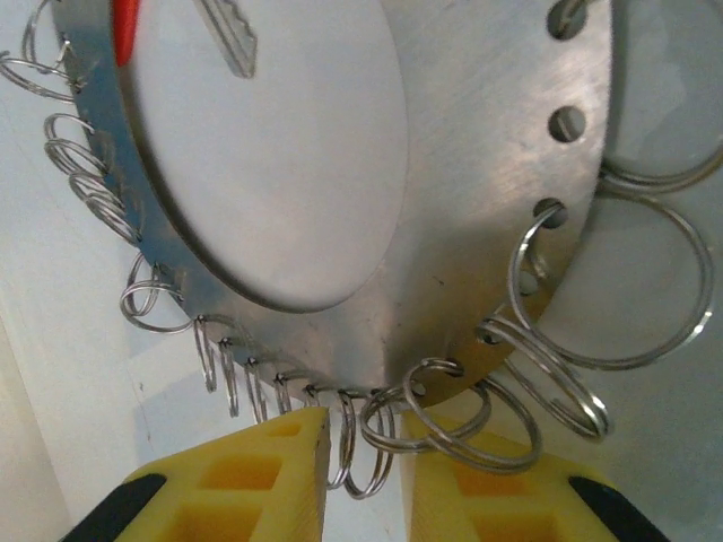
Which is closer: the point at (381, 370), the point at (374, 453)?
The point at (381, 370)
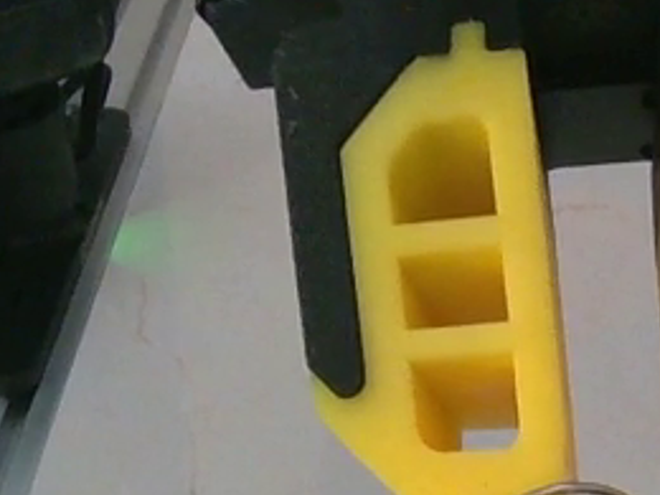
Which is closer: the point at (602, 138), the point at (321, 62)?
The point at (321, 62)
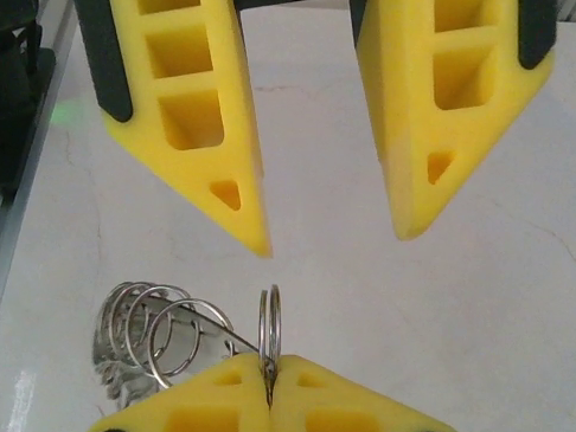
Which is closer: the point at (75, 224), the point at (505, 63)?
The point at (505, 63)
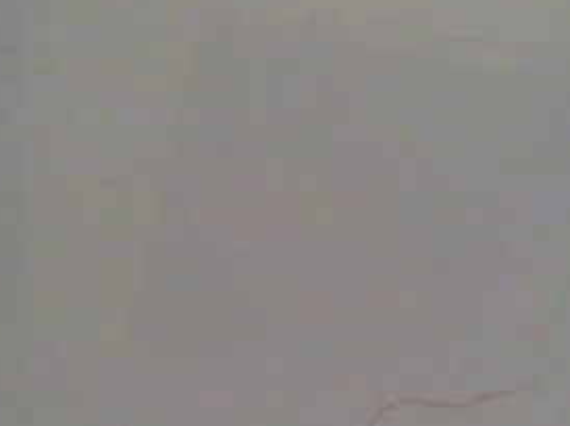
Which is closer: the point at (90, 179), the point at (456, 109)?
The point at (90, 179)
